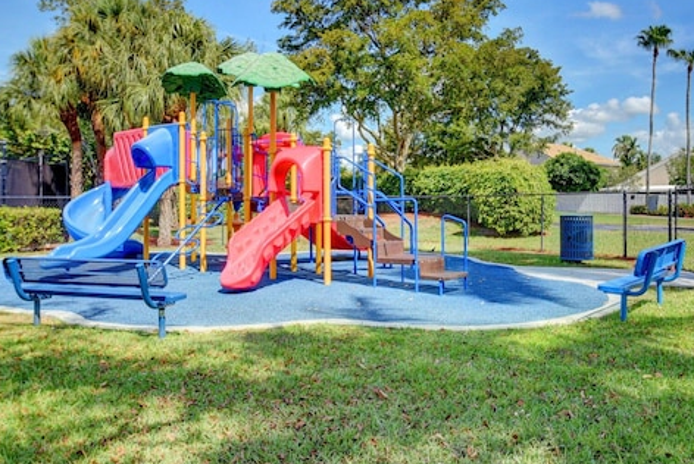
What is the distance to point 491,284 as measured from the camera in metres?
10.7

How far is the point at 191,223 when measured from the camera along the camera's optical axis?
14.4 metres

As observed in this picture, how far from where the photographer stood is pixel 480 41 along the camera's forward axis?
1258 inches

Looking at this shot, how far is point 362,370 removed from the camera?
5164mm

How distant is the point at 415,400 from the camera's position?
4368mm

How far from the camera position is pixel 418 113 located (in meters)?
31.1

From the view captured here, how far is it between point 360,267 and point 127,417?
9.73m

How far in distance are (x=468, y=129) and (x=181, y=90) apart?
67.3 ft

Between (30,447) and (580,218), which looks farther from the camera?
(580,218)

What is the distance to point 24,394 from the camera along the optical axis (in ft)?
15.3

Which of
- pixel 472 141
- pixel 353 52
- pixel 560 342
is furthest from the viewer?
pixel 472 141

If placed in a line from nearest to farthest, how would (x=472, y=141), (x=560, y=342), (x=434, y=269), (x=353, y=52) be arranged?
(x=560, y=342)
(x=434, y=269)
(x=353, y=52)
(x=472, y=141)

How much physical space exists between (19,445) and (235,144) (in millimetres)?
10315

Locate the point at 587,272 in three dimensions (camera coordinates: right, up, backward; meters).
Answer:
(5.06, -0.85, -12.18)

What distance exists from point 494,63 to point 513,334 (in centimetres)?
3095

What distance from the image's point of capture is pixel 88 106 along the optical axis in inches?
791

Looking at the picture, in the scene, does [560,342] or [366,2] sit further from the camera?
[366,2]

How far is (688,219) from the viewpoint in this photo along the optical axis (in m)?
34.8

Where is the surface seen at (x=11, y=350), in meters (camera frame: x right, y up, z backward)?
(-3.30, -1.15, -6.03)

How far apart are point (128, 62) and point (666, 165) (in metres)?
63.2

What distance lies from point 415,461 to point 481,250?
1493 centimetres

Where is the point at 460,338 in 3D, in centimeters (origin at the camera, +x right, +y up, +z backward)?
(123, -114, -631)

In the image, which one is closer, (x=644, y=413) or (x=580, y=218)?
(x=644, y=413)
